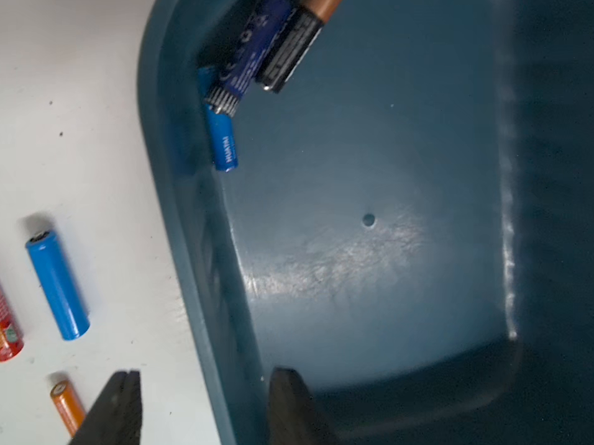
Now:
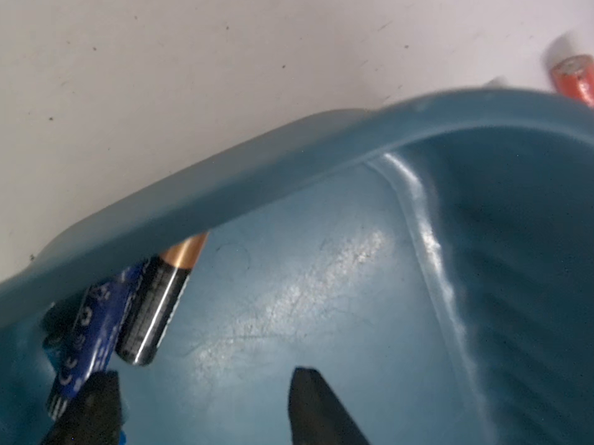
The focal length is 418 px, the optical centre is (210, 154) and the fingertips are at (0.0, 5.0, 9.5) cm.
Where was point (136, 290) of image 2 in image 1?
[282, 29]
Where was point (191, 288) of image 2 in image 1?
[320, 39]
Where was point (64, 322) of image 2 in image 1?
[222, 47]
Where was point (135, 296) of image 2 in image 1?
[280, 35]
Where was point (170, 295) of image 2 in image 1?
[306, 38]
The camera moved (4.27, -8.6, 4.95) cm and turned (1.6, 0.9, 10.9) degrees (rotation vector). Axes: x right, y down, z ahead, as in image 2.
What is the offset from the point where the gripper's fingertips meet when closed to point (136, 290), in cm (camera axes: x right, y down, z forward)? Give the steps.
Match in image 1: (282, 29)
Lens distortion: small
With the camera's turn undone = (282, 29) rotated by (-1.6, -0.9, -10.9) degrees = (251, 31)
Disparity in y = 31 − 290 = -259 px
Pixels from centre = 31 − 154 = -123 px
Depth = (focal length × move down − pixels from centre × move ahead) / disparity = (418 × (-8.6) − (-123) × 4.95) / (-259) = (-3594.8 − (-608.85)) / (-259) = -2985.95 / (-259) = 11.5 cm
Right of the camera ≈ -2.0 cm
Down from the camera ≈ 3.5 cm
Offset = (right, down, depth) − fingertips = (-2.0, 3.5, 11.5) − (0.0, 5.0, 9.5) = (-2.0, -1.5, 2.0) cm
Would the fingertips close on that exact spot? no
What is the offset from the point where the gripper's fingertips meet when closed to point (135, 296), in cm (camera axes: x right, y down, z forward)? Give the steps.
Match in image 1: (280, 35)
Lens distortion: small
With the camera's turn undone = (280, 35) rotated by (-1.6, -0.9, -10.9) degrees = (250, 37)
Disparity in y = 37 − 296 = -259 px
Pixels from centre = 37 − 154 = -117 px
Depth = (focal length × move down − pixels from centre × move ahead) / disparity = (418 × (-8.6) − (-117) × 4.95) / (-259) = (-3594.8 − (-579.15)) / (-259) = -3015.65 / (-259) = 11.6 cm
Right of the camera ≈ -2.1 cm
Down from the camera ≈ 3.7 cm
Offset = (right, down, depth) − fingertips = (-2.1, 3.7, 11.6) − (0.0, 5.0, 9.5) = (-2.1, -1.3, 2.1) cm
Would the fingertips close on that exact spot? no
